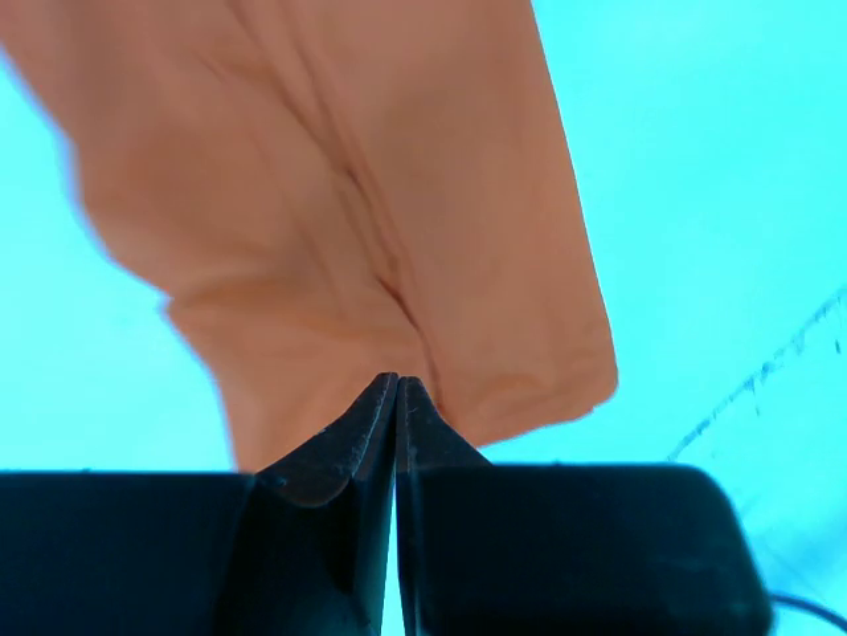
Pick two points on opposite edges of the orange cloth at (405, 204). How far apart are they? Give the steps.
Actual size: about 23.5 cm
Endpoints: (102, 237), (575, 187)
Size in the image = sqrt((575 - 102)^2 + (237 - 187)^2) = 476 px
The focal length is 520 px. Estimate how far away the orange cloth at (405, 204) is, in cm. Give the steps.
Depth = focal length * actual size / size in the image = 520 * 23.5 / 476 = 25.7 cm
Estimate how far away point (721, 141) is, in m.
0.282
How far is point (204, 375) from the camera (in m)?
0.276
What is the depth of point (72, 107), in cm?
22.1
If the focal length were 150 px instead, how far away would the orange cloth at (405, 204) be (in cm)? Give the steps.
Depth = focal length * actual size / size in the image = 150 * 23.5 / 476 = 7.4 cm
